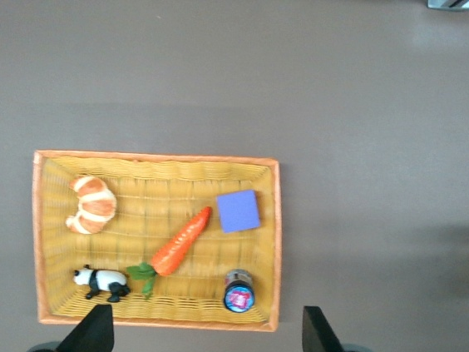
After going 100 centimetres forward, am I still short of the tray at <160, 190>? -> no
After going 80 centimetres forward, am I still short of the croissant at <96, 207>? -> no
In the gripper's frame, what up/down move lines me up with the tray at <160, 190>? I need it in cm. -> up 4.8 centimetres
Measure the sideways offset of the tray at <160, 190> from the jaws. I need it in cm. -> left 11.1 centimetres
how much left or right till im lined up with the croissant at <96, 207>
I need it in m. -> left 0.204 metres
